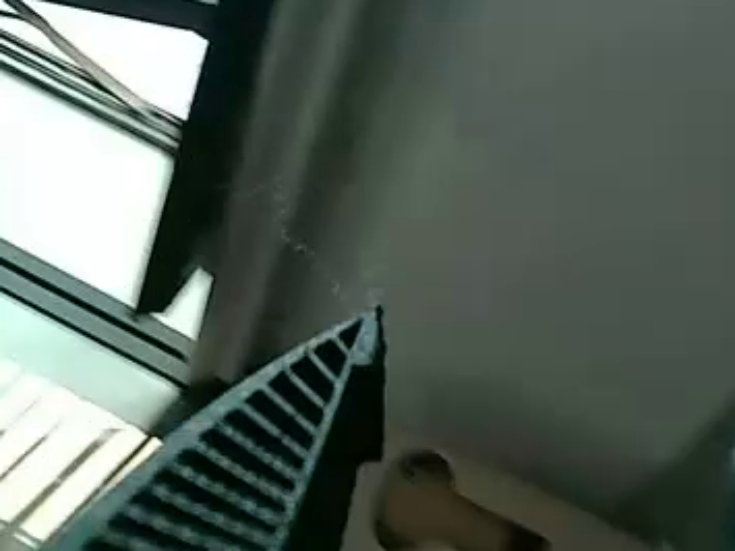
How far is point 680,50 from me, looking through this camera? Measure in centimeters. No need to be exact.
34 cm.
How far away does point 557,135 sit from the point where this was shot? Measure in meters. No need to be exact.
0.38 m.
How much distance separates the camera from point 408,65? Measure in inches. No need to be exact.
15 in.
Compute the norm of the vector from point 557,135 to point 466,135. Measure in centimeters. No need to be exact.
4 cm.
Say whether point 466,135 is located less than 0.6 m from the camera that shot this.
Yep.
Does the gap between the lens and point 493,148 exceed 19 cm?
Yep.
